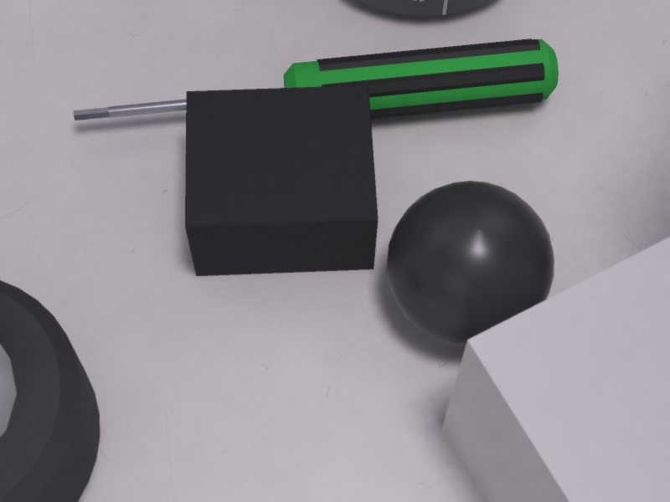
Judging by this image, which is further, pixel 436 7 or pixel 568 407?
pixel 436 7

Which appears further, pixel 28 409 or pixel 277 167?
pixel 277 167

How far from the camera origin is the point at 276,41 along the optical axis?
0.362 metres

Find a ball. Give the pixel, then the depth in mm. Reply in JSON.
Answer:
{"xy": [468, 260], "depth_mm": 285}

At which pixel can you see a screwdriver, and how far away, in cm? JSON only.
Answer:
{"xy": [414, 79], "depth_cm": 33.5}

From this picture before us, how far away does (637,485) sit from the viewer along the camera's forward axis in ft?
0.782

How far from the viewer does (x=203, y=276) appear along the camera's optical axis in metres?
0.327

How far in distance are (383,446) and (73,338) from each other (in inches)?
3.46

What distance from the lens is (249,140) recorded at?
1.021 feet

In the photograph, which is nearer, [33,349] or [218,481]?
[33,349]

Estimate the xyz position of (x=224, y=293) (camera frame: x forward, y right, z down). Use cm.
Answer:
(32.5, -3.0, 1.2)

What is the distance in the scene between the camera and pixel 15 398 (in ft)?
0.901

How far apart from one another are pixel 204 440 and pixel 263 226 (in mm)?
57

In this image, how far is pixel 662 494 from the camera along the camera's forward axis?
23.7 centimetres

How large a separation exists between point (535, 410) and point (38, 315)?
120 millimetres

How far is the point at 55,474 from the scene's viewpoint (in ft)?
0.891

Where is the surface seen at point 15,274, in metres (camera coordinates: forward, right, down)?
(0.327, -0.088, 0.006)

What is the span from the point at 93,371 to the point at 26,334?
0.120ft

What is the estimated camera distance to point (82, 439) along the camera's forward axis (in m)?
0.283
